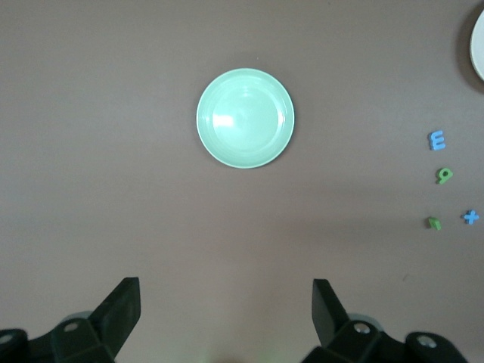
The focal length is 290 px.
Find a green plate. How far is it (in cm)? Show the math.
Location: (246, 110)
Opposite edges: (245, 69), (245, 168)
Size in pixels = 168 − 69 = 99 px
True size ≈ 19.9 cm
Depth = focal length × true size / size in pixels = 290 × 19.9 / 99 = 58.3 cm
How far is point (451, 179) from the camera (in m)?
0.614
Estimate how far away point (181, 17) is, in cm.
59.8
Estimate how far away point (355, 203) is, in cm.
63.0
